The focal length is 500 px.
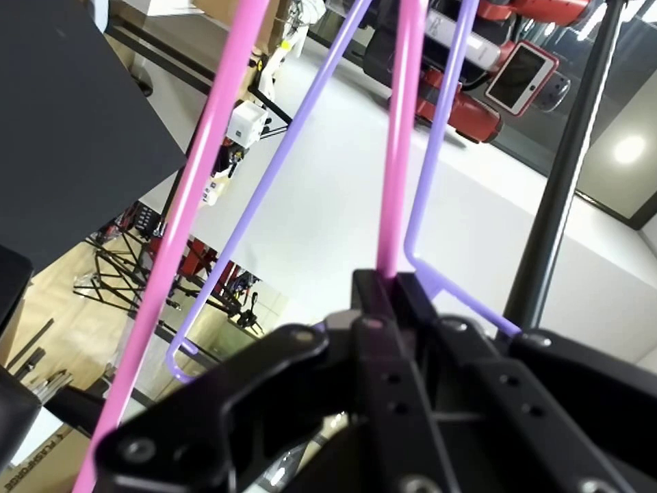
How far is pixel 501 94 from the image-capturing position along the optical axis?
224.1 cm

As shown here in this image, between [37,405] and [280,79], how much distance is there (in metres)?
1.799

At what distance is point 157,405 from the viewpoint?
0.093m

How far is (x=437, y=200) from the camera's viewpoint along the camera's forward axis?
229.3 cm

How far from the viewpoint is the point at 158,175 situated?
101.7 cm

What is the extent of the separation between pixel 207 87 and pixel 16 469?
293.5 centimetres

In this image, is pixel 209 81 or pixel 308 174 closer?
pixel 209 81

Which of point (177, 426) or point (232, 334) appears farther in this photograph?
point (232, 334)

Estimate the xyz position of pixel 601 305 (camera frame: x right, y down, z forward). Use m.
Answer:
(1.191, 0.257, 2.285)

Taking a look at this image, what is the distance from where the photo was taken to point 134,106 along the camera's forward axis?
0.995 metres

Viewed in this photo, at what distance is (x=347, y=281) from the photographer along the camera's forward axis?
2575 millimetres

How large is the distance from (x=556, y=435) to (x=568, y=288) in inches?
96.40

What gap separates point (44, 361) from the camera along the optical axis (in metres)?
3.376

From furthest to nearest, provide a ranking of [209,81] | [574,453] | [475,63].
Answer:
[475,63] → [209,81] → [574,453]

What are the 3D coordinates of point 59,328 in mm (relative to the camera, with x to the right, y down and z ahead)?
(-1836, 558, 3309)

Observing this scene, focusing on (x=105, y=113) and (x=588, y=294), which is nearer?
(x=105, y=113)

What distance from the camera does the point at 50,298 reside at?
3020mm

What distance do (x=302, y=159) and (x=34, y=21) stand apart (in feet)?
5.225

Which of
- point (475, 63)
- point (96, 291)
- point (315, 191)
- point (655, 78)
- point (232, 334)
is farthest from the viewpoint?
point (232, 334)

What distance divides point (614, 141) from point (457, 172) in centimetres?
129.2

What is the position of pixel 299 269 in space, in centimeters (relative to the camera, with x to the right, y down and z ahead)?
(-15.4, 12.0, 261.2)

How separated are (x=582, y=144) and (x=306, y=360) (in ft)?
1.379

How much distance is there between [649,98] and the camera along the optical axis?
283.5cm
